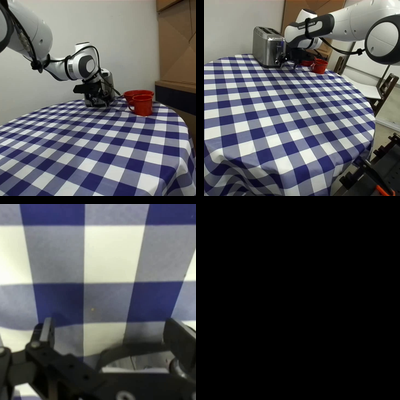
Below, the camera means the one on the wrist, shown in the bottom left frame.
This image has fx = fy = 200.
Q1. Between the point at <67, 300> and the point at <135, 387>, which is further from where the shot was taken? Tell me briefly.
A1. The point at <67, 300> is deeper.

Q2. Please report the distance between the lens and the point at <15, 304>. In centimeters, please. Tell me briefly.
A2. Its depth is about 15.3 cm.

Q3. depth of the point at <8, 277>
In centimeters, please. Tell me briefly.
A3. It's 13.9 cm away.

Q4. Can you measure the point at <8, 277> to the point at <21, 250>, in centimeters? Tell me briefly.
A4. The distance is about 2.4 cm.

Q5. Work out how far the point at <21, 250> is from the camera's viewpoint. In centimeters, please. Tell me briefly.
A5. About 12.9 cm.

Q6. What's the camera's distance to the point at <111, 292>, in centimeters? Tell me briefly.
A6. Around 15.8 cm.

